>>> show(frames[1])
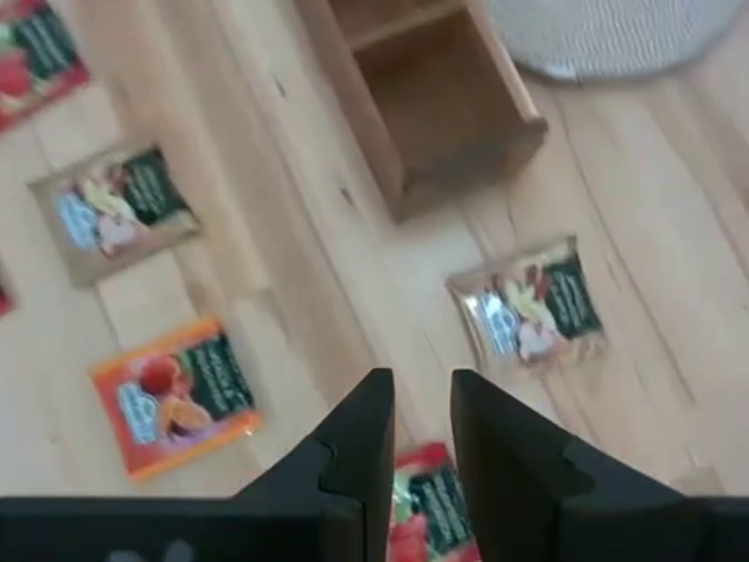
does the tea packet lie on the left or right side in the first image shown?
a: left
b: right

b: right

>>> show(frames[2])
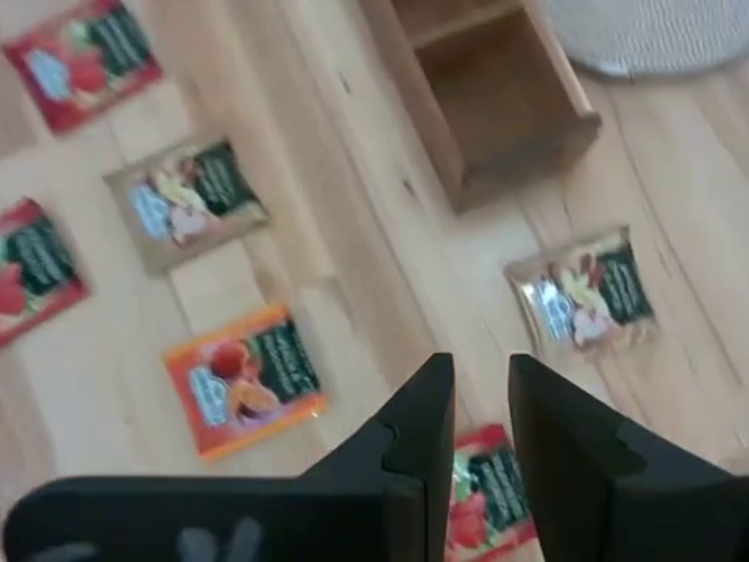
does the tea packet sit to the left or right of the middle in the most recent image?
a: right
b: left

a: right

